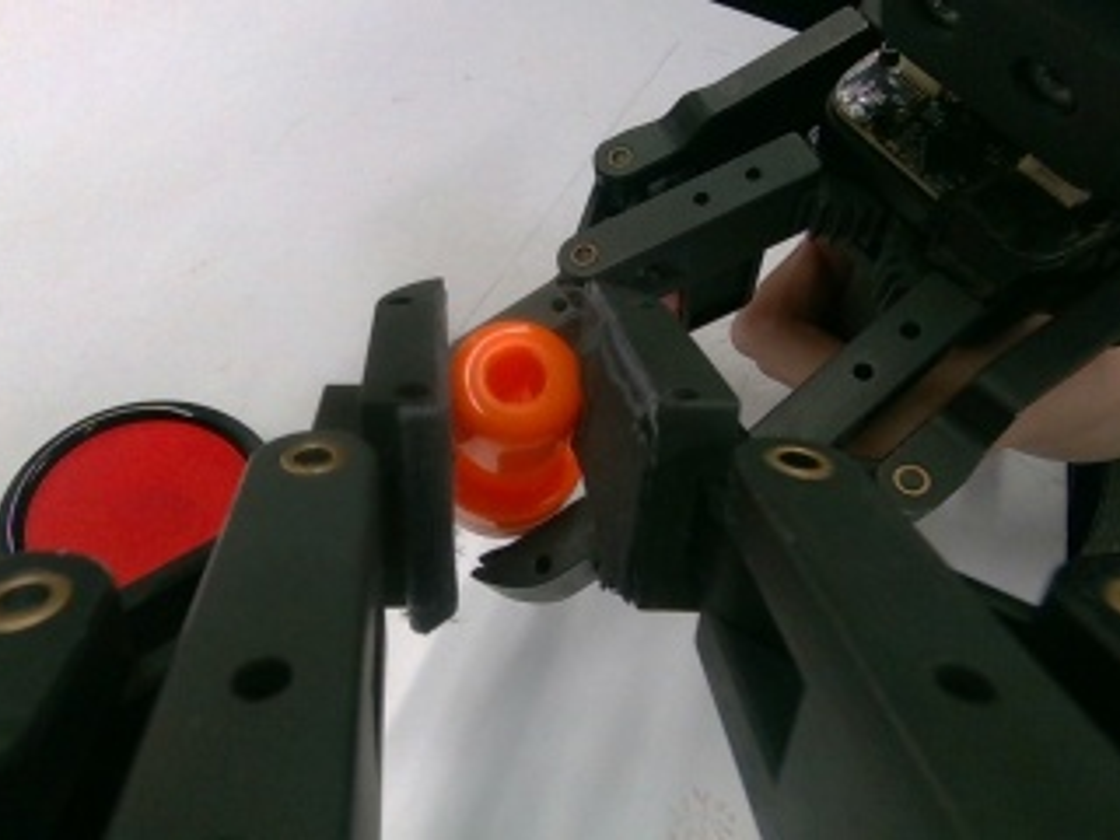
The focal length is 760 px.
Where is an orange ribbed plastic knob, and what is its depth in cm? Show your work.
Position in the image: (516, 369)
Edges: (516, 323), (516, 530)
Size in the image = 530 − 323 = 207 px
Physical size ≈ 2.9 cm
Depth = focal length × physical size / size in the image = 760 × 2.9 / 207 = 10.6 cm
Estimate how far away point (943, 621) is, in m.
0.056
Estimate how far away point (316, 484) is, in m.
0.071
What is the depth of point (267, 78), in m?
0.322
